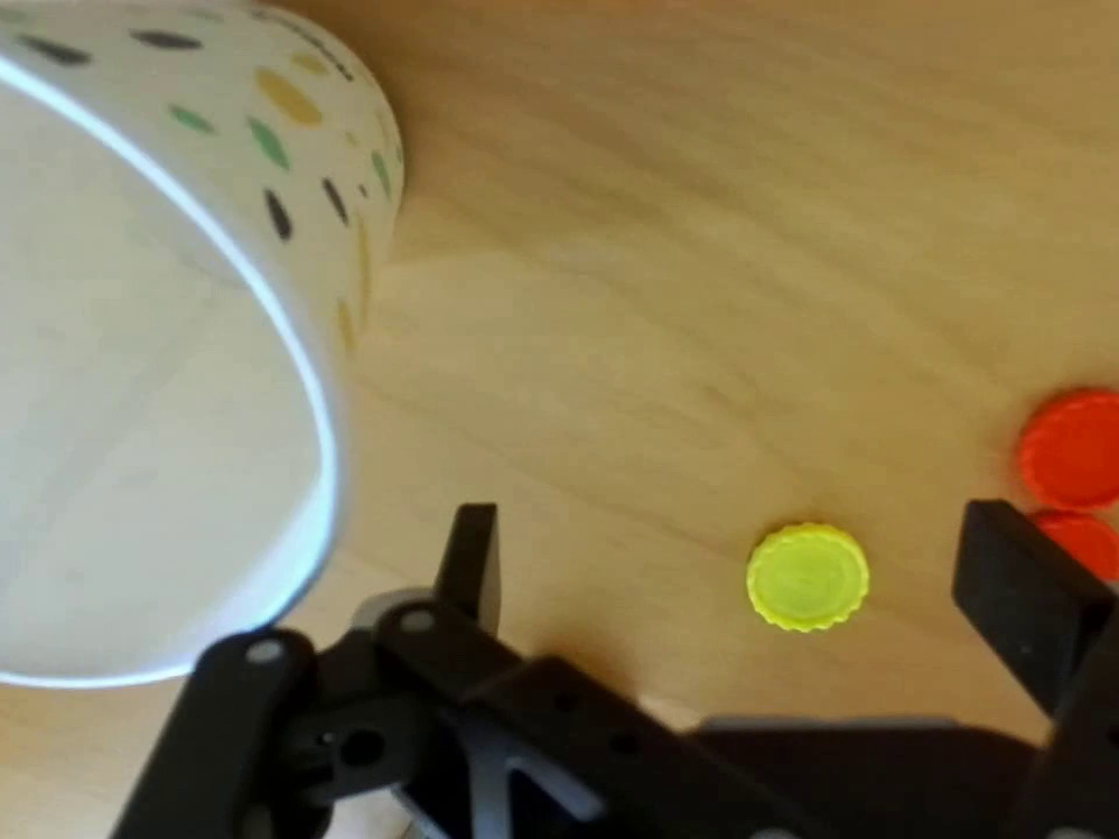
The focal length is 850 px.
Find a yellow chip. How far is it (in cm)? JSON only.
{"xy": [807, 577], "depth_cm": 22.6}
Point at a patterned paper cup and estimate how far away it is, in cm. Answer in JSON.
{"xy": [358, 198], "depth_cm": 13.8}
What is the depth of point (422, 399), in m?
0.218
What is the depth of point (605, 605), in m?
0.242
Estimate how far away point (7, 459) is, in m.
0.139
